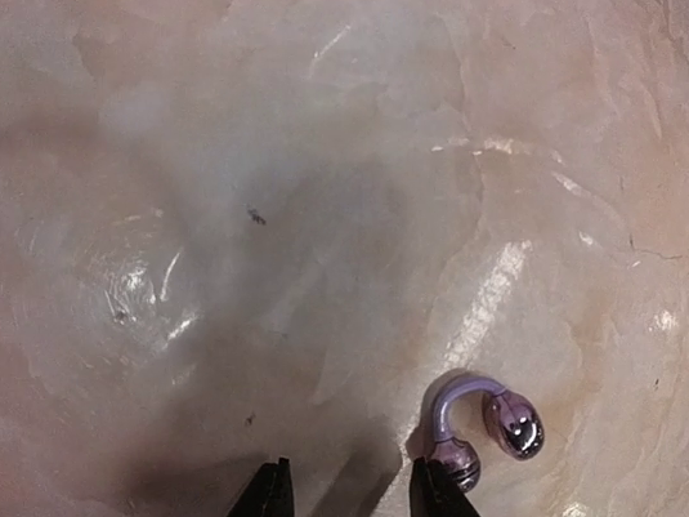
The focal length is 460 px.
1. Compared to the spot at pixel (36, 272), how much farther from the lens is the spot at pixel (547, 267)?
A. 4.5 cm
B. 3.1 cm
B. 3.1 cm
2. quick q: the spot at pixel (177, 65) under 7 cm from the cam?
A. Yes
B. No
B. No
3. What's the distance from my viewpoint to the spot at pixel (113, 249)?
A. 14.1 cm
B. 9.1 cm
B. 9.1 cm
4. Can you tell how far the spot at pixel (233, 402) is from the camera?
A. 20.7 cm
B. 9.6 cm
B. 9.6 cm
5. I'd like the distance from the camera to the spot at pixel (392, 157).
A. 10.6 cm
B. 20.6 cm
A. 10.6 cm
